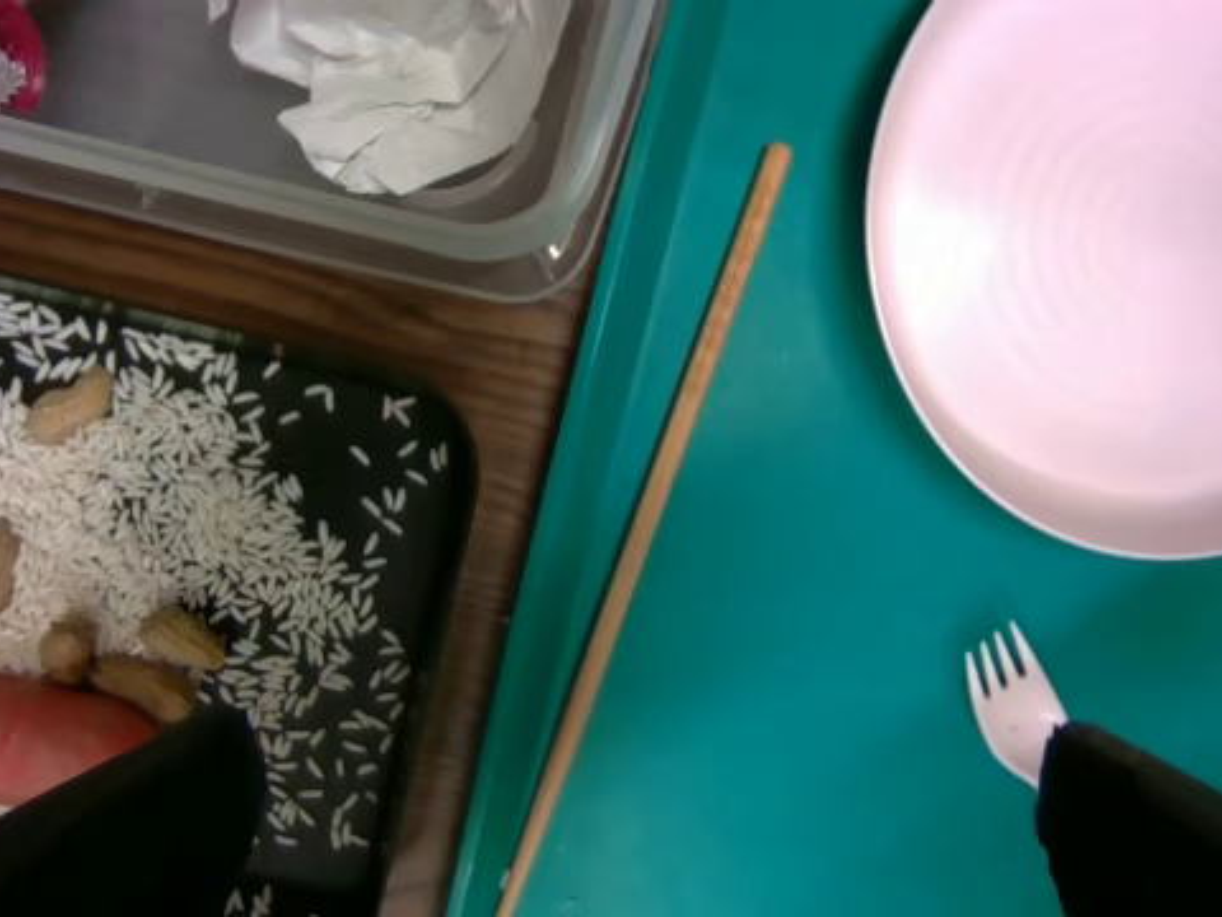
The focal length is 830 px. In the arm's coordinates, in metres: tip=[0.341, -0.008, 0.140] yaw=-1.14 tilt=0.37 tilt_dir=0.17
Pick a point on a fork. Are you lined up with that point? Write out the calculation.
Fork: pixel (1017, 704)
Going straight down, the gripper lands at: (600, 527)
Error right in the image: about 0.125 m
Error up in the image: about -0.053 m
Image right, in the arm's axes = (cos(yaw), sin(yaw)) = (cos(-1.14), sin(-1.14)) = (0.418, -0.909)
Image up, in the arm's axes = (-sin(yaw), cos(yaw)) = (0.909, 0.418)
Move = error right * image right + error up * image up = 0.125 * (0.418, -0.909) + (-0.053) * (0.909, 0.418) = (0.004, -0.136) m
Target = tip + move = (0.341, -0.008) + (0.004, -0.136) = (0.345, -0.144) m
Length of the move = sqrt(0.004^2 + (-0.136)^2) = 0.136 m
Lined up (within 0.02 m)? 0.136 >= 0.02, so no
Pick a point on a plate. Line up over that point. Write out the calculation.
Plate: pixel (1164, 205)
Going straight down, the gripper lands at: (600, 527)
Error right in the image: about 0.162 m
Error up in the image: about 0.095 m
Image right, in the arm's axes = (cos(yaw), sin(yaw)) = (cos(-1.14), sin(-1.14)) = (0.418, -0.909)
Image up, in the arm's axes = (-sin(yaw), cos(yaw)) = (0.909, 0.418)
Move = error right * image right + error up * image up = 0.162 * (0.418, -0.909) + 0.095 * (0.909, 0.418) = (0.154, -0.108) m
Target = tip + move = (0.341, -0.008) + (0.154, -0.108) = (0.495, -0.116) m
Length of the move = sqrt(0.154^2 + (-0.108)^2) = 0.188 m
Lined up before the move (within 0.02 m)? 0.188 >= 0.02, so no
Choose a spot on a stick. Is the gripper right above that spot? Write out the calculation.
Stick: pixel (772, 174)
Going straight down, the gripper lands at: (600, 527)
Error right in the image: about 0.046 m
Error up in the image: about 0.099 m
Image right, in the arm's axes = (cos(yaw), sin(yaw)) = (cos(-1.14), sin(-1.14)) = (0.418, -0.909)
Image up, in the arm's axes = (-sin(yaw), cos(yaw)) = (0.909, 0.418)
Move = error right * image right + error up * image up = 0.046 * (0.418, -0.909) + 0.099 * (0.909, 0.418) = (0.109, 0.000) m
Target = tip + move = (0.341, -0.008) + (0.109, 0.000) = (0.450, -0.008) m
Length of the move = sqrt(0.109^2 + 0.000^2) = 0.109 m
Lined up (within 0.02 m)? 0.109 >= 0.02, so no
